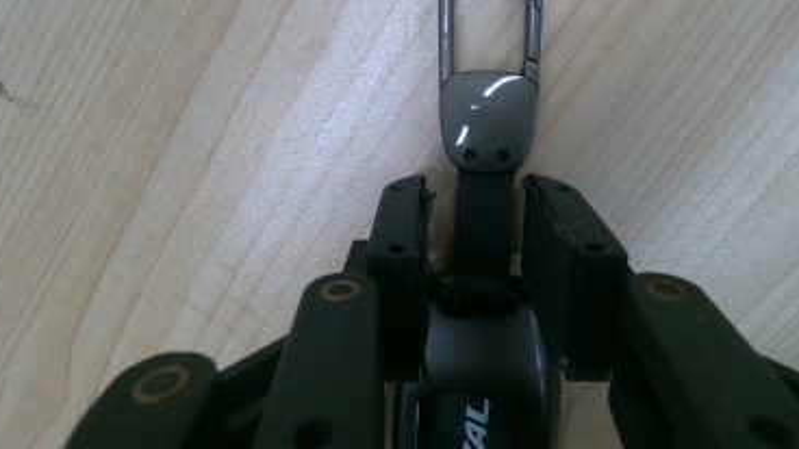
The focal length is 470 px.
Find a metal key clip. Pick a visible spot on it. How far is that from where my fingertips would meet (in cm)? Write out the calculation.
Where the fingertips would meet: pixel (468, 220), depth ≈ 11.4 cm
Metal key clip: pixel (487, 96), depth ≈ 8.5 cm
Forward = object depth − fingertip depth = 8.5 − 11.4 = -2.9 cm
Right of the fingertips ≈ 0.1 cm
Down from the fingertips ≈ -2.4 cm
Distance = √(forward² + right² + down²) = √((-2.9)² + 0.1² + (-2.4)²) = 3.8 cm
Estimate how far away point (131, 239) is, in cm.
12.1
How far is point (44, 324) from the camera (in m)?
0.13
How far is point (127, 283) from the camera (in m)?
0.12
